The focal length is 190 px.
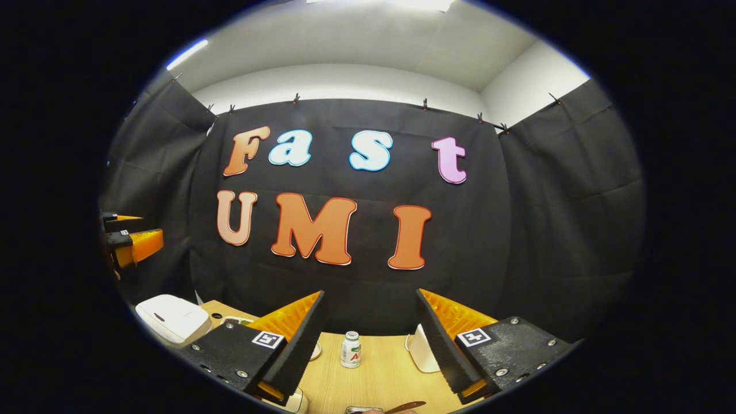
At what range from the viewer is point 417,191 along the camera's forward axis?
813 millimetres

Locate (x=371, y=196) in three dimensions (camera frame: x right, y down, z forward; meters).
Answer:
(0.005, -0.068, 0.799)

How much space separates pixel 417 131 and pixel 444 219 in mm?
523

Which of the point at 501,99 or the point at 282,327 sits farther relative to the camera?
the point at 501,99

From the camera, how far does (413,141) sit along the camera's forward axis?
84.9 centimetres

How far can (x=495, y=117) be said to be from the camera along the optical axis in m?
1.203

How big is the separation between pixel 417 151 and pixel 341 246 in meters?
0.615

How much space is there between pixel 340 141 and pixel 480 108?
1518 mm

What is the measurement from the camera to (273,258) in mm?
757

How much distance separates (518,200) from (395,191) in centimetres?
65.8

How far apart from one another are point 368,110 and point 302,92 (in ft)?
2.097

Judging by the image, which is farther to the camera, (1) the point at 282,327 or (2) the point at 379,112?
(2) the point at 379,112

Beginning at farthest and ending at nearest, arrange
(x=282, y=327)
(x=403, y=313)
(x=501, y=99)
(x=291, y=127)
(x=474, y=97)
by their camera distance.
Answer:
(x=474, y=97) → (x=501, y=99) → (x=291, y=127) → (x=403, y=313) → (x=282, y=327)

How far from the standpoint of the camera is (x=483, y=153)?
33.18 inches

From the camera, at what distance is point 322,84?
3.502 feet

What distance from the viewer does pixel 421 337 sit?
1.491 feet

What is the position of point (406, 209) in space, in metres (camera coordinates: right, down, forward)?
(0.160, -0.006, 0.795)

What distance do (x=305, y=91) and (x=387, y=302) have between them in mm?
1610

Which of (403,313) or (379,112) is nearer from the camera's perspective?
(403,313)

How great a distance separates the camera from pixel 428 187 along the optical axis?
0.816 metres

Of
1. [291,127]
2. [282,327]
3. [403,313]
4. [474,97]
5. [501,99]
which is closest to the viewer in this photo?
[282,327]

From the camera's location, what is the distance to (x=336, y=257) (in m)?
0.753

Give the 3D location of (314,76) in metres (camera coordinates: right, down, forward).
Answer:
(-0.448, -1.238, 1.061)
